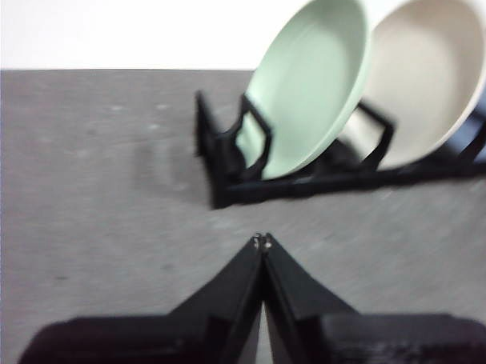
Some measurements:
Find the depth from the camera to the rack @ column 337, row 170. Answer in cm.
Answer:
Estimated at 42.1 cm.
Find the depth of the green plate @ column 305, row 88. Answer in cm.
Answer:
Estimated at 39.9 cm.
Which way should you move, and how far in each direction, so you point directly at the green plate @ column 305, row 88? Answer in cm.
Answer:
Needs 4.7 cm to the right and 1.8 cm up to point at the green plate @ column 305, row 88.
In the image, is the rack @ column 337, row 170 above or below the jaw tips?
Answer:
The rack @ column 337, row 170 appears above the jaw tips in the image.
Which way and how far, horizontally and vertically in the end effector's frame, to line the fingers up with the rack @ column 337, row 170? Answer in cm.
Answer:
To center the rack @ column 337, row 170 on the tool axis, the gripper moves 8.6 cm to the right and 7.4 cm down.
